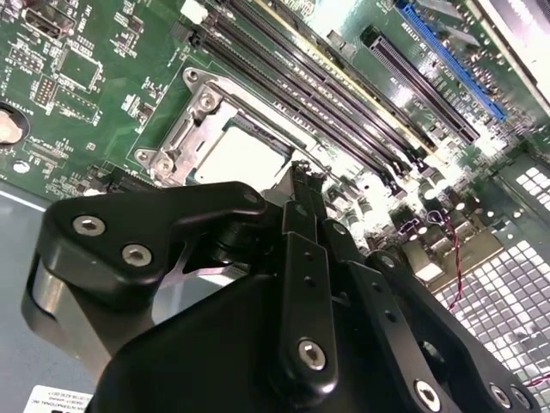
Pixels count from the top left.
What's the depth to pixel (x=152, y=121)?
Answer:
18.3 centimeters
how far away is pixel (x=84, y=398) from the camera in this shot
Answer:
15.6 centimeters
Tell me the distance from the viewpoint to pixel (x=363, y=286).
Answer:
9.1 centimeters
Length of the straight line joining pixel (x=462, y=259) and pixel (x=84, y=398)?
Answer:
23.8 centimeters
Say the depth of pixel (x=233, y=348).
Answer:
6.7 centimeters
